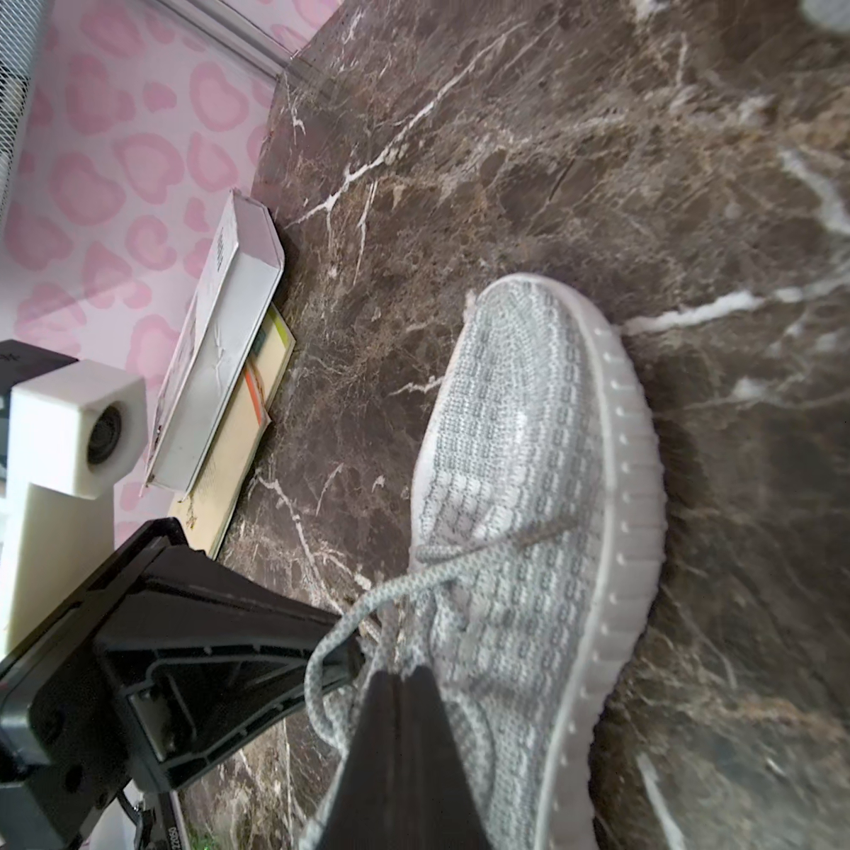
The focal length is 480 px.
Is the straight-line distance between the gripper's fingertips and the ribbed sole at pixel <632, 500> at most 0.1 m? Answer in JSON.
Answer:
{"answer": true}
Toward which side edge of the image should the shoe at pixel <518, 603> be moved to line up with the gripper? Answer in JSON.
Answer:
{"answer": "left"}
